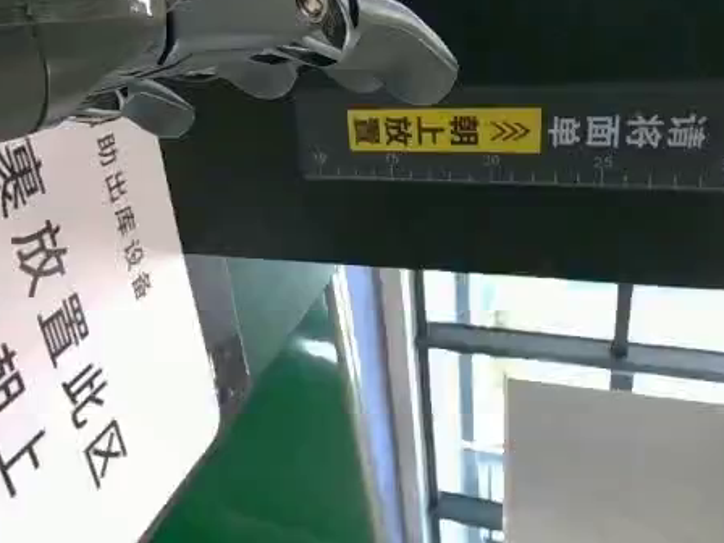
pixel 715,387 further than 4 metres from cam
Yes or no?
No.

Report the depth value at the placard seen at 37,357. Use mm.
311 millimetres.

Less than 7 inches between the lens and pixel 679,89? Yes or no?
No.

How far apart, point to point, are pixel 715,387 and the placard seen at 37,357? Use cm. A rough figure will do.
197 centimetres.

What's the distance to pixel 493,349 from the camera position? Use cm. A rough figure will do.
210 centimetres.

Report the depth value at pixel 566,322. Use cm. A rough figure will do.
207 centimetres.

